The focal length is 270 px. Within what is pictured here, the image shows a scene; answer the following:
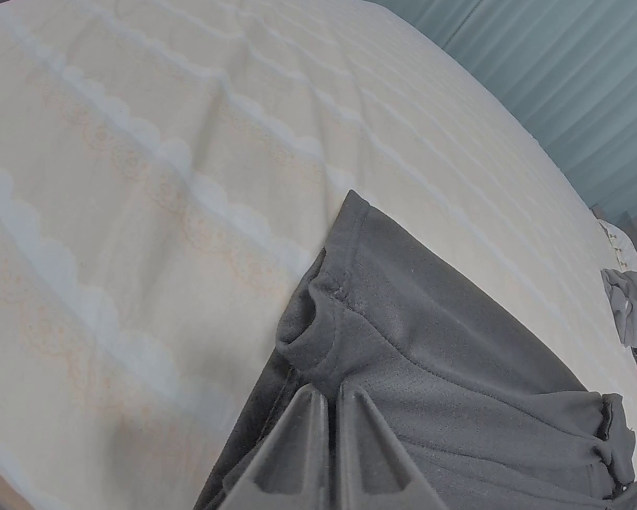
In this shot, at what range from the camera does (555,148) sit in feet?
3.69

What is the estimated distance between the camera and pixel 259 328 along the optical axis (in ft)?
0.37

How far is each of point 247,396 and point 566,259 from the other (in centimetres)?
52.3

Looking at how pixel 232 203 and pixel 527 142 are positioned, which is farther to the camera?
pixel 527 142

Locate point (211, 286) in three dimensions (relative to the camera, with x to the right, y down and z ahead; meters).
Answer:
(-0.047, 0.013, 0.113)

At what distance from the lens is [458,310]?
0.17 meters

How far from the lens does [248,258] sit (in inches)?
4.97

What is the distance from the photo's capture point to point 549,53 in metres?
0.86

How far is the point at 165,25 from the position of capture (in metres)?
0.19

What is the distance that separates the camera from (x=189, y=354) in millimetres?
97

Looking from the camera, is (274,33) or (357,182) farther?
(274,33)

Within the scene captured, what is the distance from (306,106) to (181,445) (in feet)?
0.75

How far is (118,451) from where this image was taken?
2.75 inches

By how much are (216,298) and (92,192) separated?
0.257ft

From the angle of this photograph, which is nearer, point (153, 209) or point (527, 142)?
point (153, 209)

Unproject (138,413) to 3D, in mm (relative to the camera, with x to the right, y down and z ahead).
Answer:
(-66, 57, 79)

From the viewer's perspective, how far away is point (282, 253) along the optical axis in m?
0.14

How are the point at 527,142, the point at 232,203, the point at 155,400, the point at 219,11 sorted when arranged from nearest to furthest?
the point at 155,400, the point at 232,203, the point at 219,11, the point at 527,142

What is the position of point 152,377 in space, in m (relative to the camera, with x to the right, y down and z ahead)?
(-0.062, 0.046, 0.087)

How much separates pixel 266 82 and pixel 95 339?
0.697 ft

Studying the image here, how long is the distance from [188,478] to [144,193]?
12.2cm

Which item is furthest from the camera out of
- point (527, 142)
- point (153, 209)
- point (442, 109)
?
point (527, 142)

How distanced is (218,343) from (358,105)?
245mm
